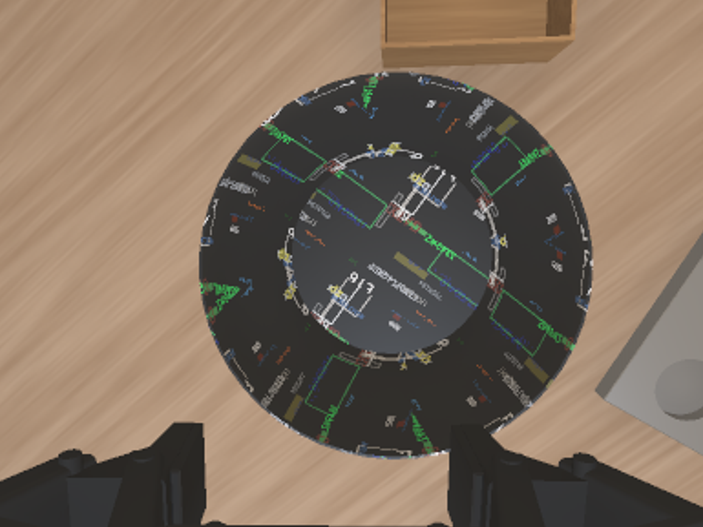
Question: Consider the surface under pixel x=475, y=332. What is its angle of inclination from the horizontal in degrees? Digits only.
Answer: 59

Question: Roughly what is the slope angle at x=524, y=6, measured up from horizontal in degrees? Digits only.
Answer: 0

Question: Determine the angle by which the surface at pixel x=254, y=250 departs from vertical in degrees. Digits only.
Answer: 27

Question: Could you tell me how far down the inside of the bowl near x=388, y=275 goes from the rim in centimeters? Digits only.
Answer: 6

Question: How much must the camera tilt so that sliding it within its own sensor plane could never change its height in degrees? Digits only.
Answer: 8

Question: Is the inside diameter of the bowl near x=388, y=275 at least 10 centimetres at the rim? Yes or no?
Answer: yes

